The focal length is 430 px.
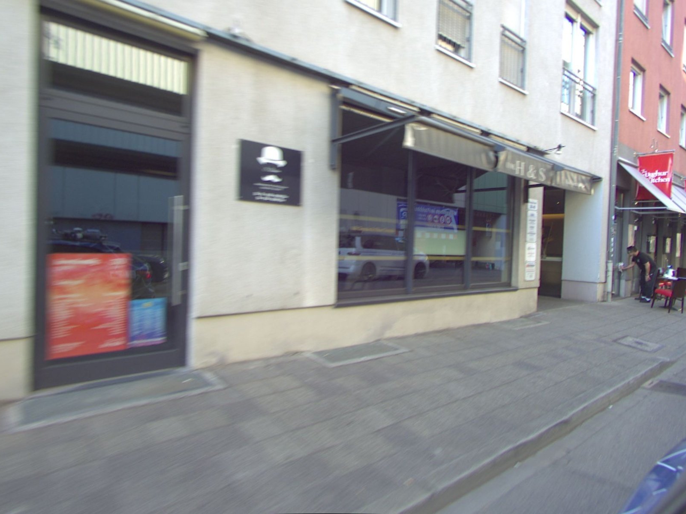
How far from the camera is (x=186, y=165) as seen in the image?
4.05 meters

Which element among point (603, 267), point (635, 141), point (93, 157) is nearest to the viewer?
point (93, 157)

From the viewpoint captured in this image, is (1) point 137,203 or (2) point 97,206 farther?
(2) point 97,206

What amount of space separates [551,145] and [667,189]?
5.32 m

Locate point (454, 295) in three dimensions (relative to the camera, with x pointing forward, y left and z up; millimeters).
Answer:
(6850, -1774, -594)

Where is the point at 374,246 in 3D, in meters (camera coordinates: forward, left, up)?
(9.45, -0.70, 0.23)

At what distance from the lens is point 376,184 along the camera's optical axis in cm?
1077

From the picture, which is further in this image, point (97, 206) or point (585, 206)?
point (585, 206)

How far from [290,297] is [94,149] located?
749 centimetres

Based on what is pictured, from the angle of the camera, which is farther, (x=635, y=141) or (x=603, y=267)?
(x=635, y=141)

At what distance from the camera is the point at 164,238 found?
4006mm

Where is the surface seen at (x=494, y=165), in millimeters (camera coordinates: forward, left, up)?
(5228, -1846, 1077)

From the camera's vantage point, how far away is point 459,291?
6.90 metres

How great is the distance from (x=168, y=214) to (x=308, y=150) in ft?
5.73

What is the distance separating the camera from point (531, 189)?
26.8 feet

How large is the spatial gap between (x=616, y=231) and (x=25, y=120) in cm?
1228

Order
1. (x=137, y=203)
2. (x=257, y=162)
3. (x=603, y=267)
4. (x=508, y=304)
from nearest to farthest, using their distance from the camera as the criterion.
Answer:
(x=137, y=203) < (x=257, y=162) < (x=508, y=304) < (x=603, y=267)

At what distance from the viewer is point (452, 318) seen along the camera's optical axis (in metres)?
6.82

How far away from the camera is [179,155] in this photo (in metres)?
4.05

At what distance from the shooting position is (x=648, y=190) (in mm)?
12202

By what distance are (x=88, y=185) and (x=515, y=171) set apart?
1343cm

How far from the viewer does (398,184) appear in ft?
36.0

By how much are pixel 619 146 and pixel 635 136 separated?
1.66 m
